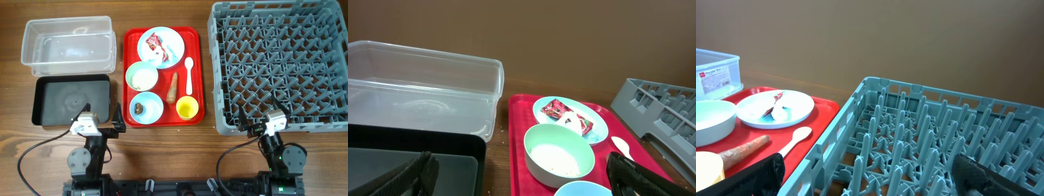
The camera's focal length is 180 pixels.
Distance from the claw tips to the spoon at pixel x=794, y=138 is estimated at 0.323m.
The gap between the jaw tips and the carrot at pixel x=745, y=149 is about 0.311m.
